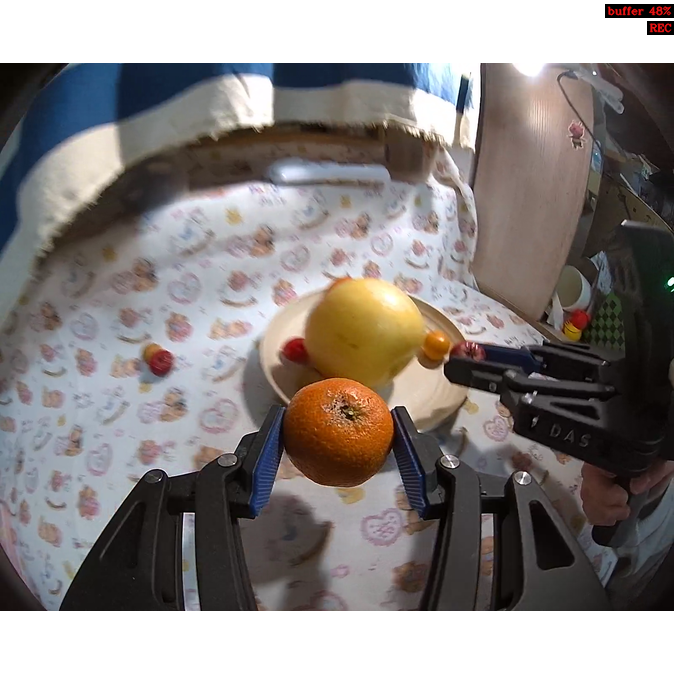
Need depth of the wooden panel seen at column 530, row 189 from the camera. Around 25.8 centimeters.
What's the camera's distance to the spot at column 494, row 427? Around 19.0 centimeters.
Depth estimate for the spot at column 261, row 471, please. Around 7.4 centimeters.
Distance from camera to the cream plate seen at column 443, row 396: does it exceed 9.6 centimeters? Yes.
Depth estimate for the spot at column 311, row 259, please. Around 30.3 centimeters.
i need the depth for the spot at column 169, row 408 Around 19.0 centimeters.
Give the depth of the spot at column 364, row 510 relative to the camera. Around 14.4 centimeters.
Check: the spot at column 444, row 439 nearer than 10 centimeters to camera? No.
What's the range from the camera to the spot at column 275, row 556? Around 11.7 centimeters.
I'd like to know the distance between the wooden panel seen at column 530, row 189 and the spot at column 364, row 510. Around 46.2 centimeters.
